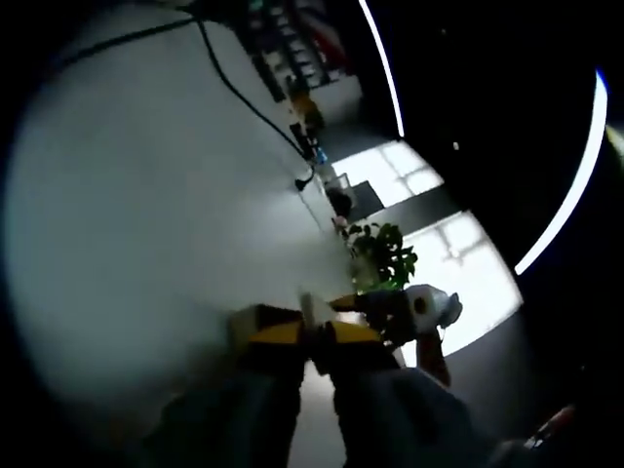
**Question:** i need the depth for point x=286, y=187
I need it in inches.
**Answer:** 16.6 in

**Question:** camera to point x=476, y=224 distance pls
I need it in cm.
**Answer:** 229.6 cm

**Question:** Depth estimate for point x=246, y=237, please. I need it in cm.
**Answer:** 19.3 cm

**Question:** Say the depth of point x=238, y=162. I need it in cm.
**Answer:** 23.4 cm

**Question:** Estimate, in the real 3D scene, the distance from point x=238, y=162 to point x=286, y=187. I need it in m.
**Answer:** 0.192 m

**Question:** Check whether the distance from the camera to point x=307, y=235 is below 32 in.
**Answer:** yes

